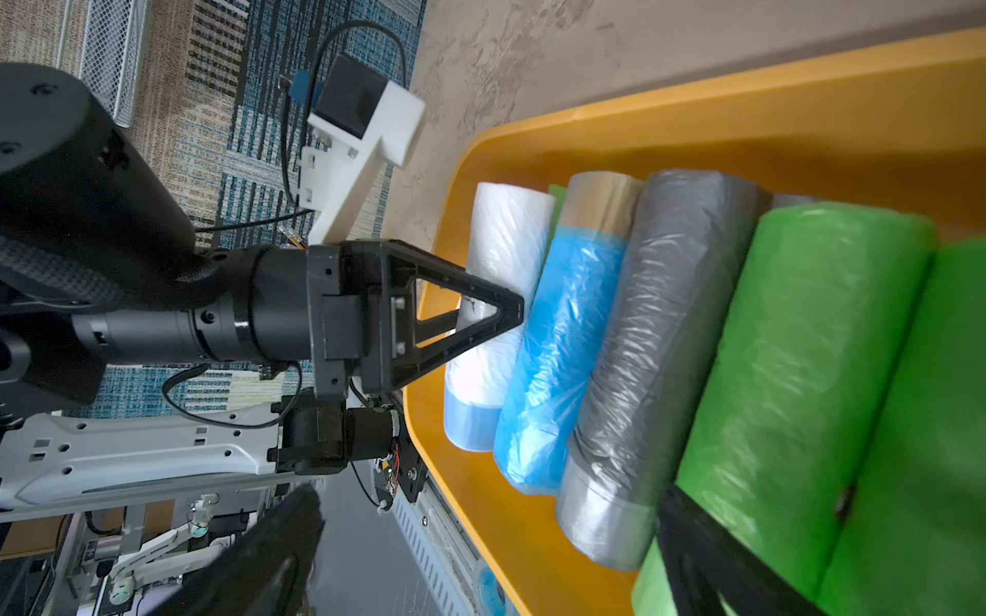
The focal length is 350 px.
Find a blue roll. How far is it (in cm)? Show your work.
Pixel: (580, 276)
Edge pixels: (518, 490), (610, 173)
Span in pixels = √((610 − 518)² + (490 − 173)²) = 330 px
Physical span ≈ 15.3 cm
Distance from the camera = focal length × physical span ÷ span in pixels = 350 × 15.3 ÷ 330 = 16.2 cm
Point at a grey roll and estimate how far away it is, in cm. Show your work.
Pixel: (700, 210)
Edge pixels: (581, 551), (715, 172)
Span in pixels = √((715 − 581)² + (551 − 172)²) = 402 px
Physical span ≈ 14.8 cm
Distance from the camera = focal length × physical span ÷ span in pixels = 350 × 14.8 ÷ 402 = 12.9 cm
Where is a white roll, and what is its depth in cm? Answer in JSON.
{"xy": [511, 210], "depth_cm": 18.8}
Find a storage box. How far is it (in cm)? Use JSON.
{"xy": [857, 127], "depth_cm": 12.4}
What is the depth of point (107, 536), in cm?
69.9
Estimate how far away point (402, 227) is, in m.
0.58
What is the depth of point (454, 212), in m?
0.31
